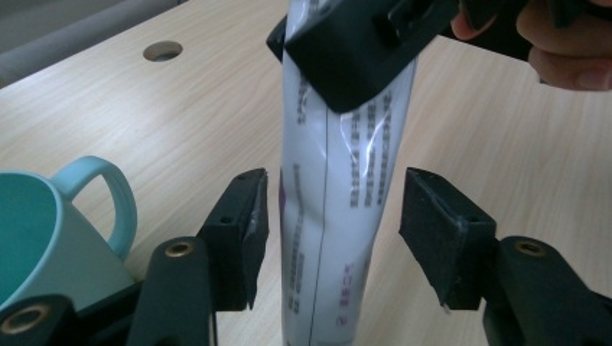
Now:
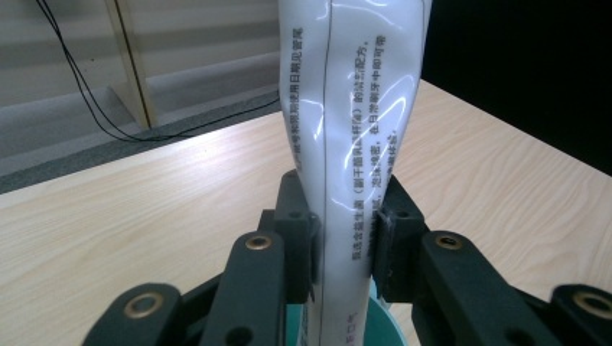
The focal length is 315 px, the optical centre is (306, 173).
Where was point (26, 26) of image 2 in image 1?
out of view
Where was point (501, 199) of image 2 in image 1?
hidden
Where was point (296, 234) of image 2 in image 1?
on the gripper
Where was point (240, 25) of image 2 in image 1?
out of view
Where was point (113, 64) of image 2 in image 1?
out of view
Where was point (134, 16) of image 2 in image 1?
out of view
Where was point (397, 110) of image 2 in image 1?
moved
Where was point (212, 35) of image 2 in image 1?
out of view
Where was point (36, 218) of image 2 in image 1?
out of view
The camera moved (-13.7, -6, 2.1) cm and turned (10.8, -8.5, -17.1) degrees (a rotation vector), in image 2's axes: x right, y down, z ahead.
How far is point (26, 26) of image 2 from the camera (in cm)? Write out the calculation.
Match in image 1: out of view, so can't triangulate
Depth by eye ≈ 94.9 cm
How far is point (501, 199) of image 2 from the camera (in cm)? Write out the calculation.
Match in image 1: hidden, so can't triangulate
Depth by eye ≈ 36.3 cm
